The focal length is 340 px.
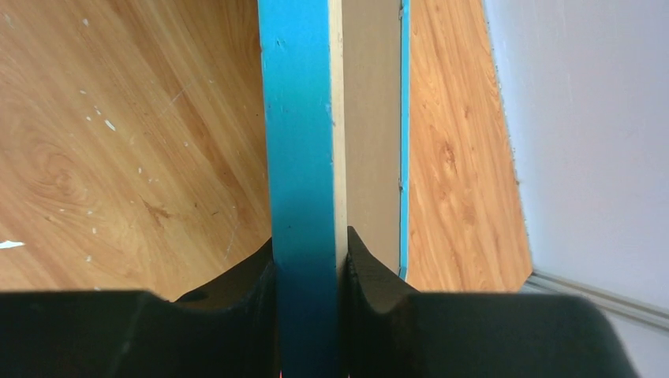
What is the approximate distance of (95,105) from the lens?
0.241 meters

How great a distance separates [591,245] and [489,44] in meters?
0.399

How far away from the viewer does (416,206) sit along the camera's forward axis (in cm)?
45.6

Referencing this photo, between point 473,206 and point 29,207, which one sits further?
point 473,206

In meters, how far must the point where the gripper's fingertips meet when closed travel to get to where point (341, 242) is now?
0.050

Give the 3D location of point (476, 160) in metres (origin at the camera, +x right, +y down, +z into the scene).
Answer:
(0.225, -0.042, 0.524)

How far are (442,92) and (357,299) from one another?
1.445 ft

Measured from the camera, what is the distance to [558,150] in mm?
547

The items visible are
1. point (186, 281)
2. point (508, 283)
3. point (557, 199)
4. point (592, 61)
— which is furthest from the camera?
point (508, 283)

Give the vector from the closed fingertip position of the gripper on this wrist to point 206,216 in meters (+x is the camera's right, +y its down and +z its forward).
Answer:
(-0.103, 0.006, 0.147)

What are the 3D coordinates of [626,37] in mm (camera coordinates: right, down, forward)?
(360, -183, 410)

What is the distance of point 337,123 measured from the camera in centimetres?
9.3

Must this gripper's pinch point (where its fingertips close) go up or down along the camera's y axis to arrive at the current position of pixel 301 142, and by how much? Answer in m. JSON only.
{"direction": "up", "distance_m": 0.032}

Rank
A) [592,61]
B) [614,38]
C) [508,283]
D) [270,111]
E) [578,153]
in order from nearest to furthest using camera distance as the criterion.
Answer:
1. [270,111]
2. [614,38]
3. [592,61]
4. [578,153]
5. [508,283]

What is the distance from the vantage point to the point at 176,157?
27.6cm

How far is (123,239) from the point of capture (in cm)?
26.1

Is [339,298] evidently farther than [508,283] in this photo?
No

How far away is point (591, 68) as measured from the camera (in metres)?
0.452

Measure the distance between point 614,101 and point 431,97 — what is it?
0.250 metres

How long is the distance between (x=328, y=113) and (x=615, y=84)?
0.529 metres

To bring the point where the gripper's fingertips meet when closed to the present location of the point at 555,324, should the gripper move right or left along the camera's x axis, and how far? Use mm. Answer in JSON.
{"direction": "right", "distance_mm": 27}

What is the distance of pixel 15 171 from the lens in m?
0.221

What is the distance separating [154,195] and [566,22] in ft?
1.760

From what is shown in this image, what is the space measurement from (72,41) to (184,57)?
0.236 ft

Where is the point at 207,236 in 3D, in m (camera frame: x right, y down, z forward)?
(-0.109, 0.044, 0.299)

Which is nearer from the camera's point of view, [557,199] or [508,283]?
[557,199]

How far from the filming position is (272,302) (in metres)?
0.097
